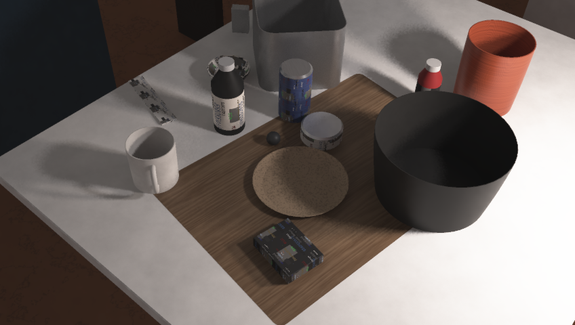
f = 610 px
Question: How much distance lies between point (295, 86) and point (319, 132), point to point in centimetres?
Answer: ~10.0 centimeters.

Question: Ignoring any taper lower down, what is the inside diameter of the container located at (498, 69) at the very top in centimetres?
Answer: ~13.0 centimeters.

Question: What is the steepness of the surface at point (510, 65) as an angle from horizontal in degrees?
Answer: ~90°.

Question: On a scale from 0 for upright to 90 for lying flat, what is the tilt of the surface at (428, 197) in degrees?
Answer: ~6°.

